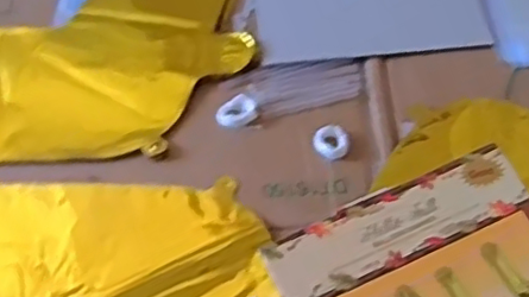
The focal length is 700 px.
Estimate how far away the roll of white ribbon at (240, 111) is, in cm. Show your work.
Edges: (215, 113), (259, 113)
Real size: about 3.5 cm
Size in the image = 259 - 215 = 44 px
Distance from the camera = focal length * real size / size in the image = 700 * 3.5 / 44 = 55.7 cm
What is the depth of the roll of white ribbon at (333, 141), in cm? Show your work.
Edges: (312, 143), (350, 143)
Real size: about 3.0 cm
Size in the image = 350 - 312 = 38 px
Distance from the camera = focal length * real size / size in the image = 700 * 3.0 / 38 = 55.3 cm
